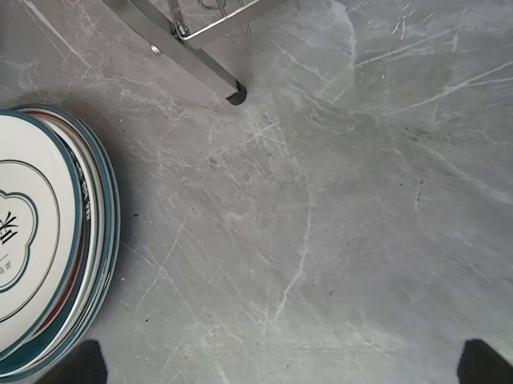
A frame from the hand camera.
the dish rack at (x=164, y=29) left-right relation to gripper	left
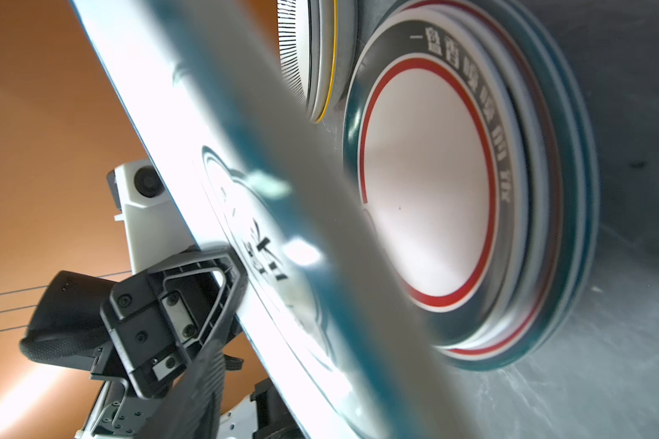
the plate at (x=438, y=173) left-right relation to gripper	right
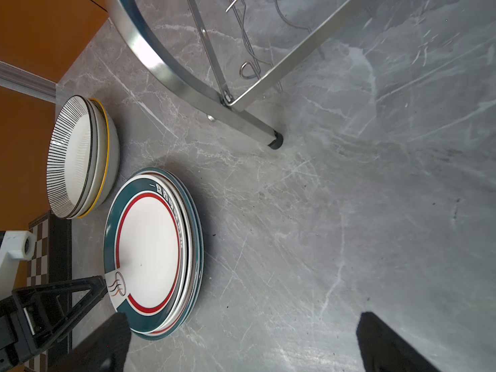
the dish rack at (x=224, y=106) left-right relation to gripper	left
